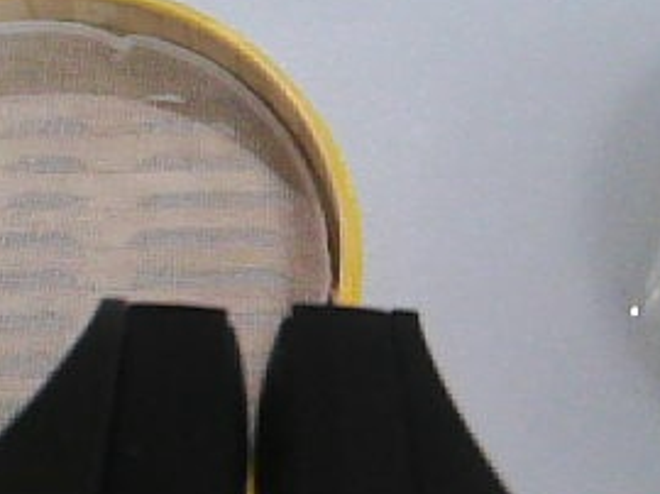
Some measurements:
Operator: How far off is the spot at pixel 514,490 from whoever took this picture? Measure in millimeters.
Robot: 420 mm
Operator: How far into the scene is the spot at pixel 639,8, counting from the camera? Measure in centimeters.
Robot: 51.6 cm
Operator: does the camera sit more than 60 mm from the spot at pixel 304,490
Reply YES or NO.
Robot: YES
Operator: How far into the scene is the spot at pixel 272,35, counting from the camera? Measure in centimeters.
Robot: 50.5 cm
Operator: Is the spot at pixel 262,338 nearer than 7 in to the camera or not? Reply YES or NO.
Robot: NO
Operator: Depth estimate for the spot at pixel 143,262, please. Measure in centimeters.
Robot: 42.9 cm
